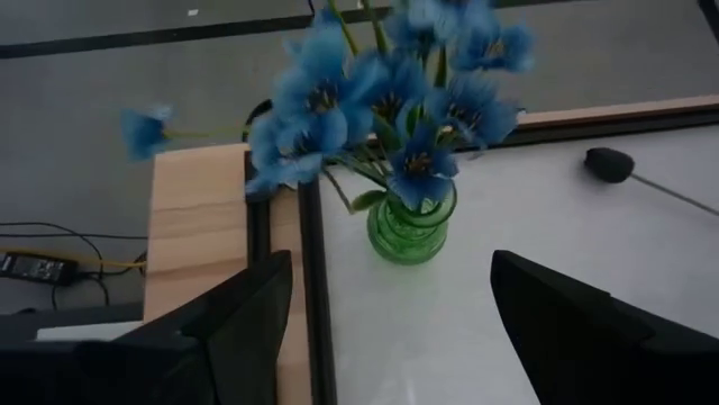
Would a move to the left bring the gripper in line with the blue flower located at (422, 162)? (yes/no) No
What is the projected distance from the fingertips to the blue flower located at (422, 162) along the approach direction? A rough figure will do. Approximately 11 centimetres
